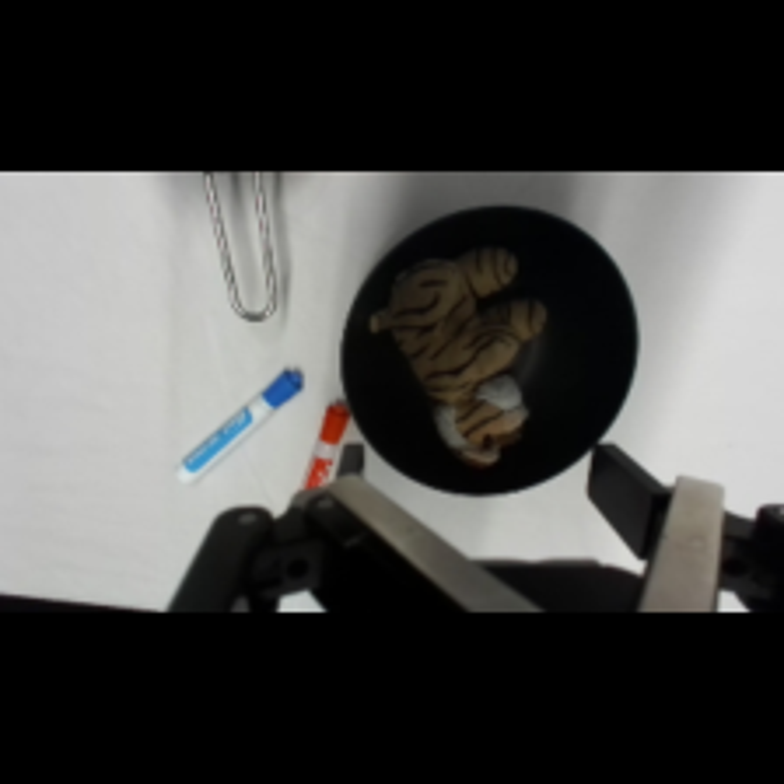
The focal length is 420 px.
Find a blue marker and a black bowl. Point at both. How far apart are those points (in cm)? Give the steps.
Blue marker: at (260, 411), depth ≈ 31.3 cm
Black bowl: at (575, 379), depth ≈ 29.2 cm
Gap across the image ≈ 22.5 cm
Depth gap = 31.3 - 29.2 = 2.1 cm
Straight-line distance = √(gap across the image² + depth gap²) = √(22.5² + 2.1²) = 22.6 cm
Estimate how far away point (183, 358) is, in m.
0.316
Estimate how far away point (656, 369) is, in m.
0.317
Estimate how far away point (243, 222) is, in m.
0.288
